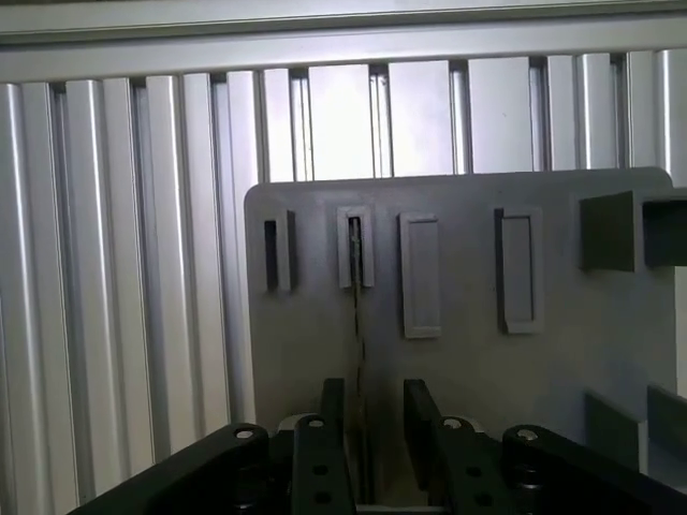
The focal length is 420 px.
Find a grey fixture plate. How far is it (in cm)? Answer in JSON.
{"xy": [599, 337], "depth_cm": 20.4}
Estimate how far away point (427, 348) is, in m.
0.203
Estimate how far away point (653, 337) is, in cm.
20.4
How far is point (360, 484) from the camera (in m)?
0.203
